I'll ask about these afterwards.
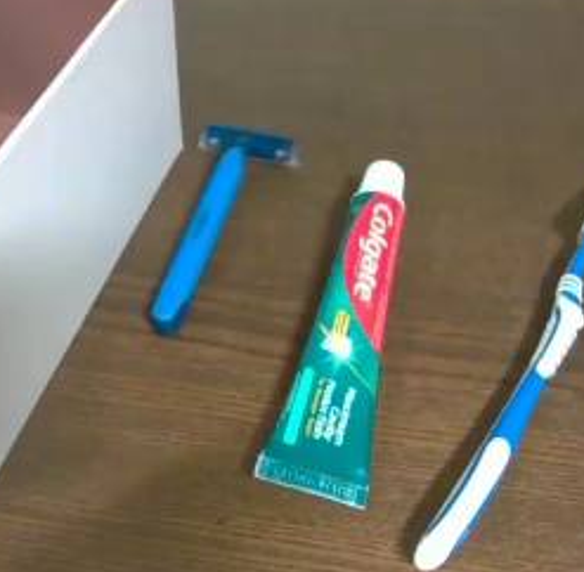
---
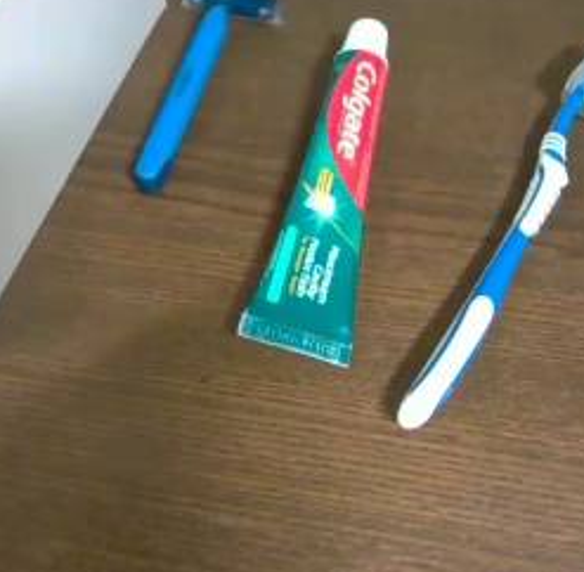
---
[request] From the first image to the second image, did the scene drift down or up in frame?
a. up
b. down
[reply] a.
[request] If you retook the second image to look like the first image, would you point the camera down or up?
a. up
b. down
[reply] a.
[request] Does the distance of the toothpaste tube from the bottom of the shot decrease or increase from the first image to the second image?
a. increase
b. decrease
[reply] a.
